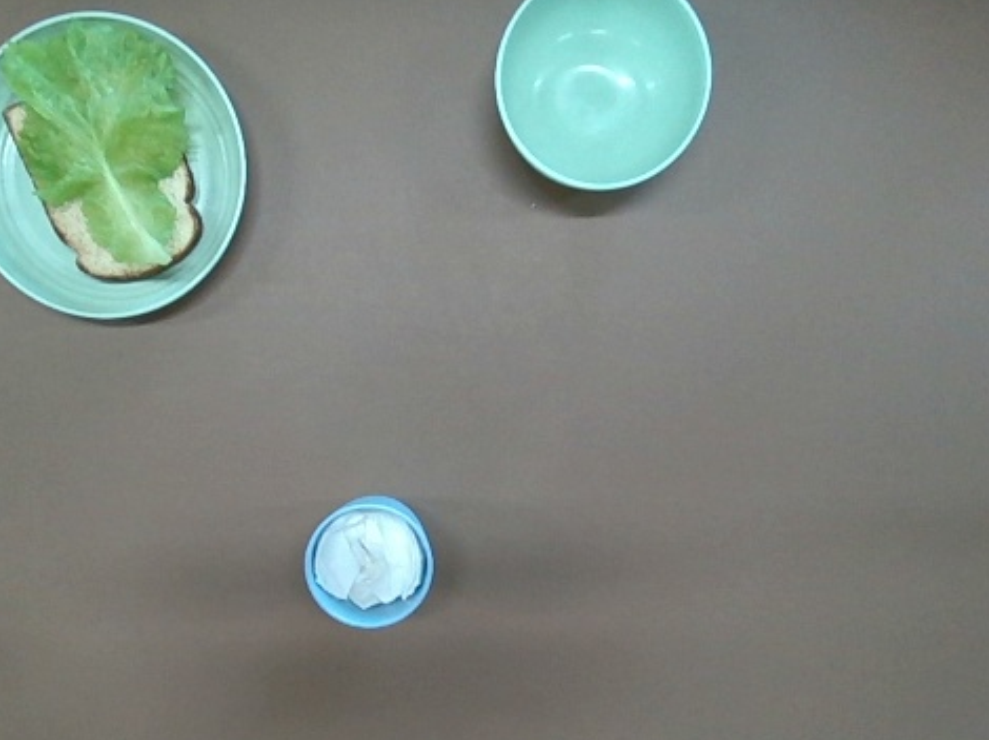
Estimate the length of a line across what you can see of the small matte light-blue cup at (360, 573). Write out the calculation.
True span ≈ 8.2 cm
Edges: (324, 610), (416, 518)
Span in pixels = √((416 − 324)² + (610 − 518)²) = 130 px
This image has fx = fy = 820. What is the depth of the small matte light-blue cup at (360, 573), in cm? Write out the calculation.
Depth = focal length × true span ÷ span in pixels = 820 × 8.2 ÷ 130 = 51.7 cm
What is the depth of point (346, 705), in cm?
62.5
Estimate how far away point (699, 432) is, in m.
0.587
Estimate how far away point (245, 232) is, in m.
0.575
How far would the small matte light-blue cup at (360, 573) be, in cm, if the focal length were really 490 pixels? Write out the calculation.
Depth = focal length × true span ÷ span in pixels = 490 × 8.2 ÷ 130 = 30.9 cm
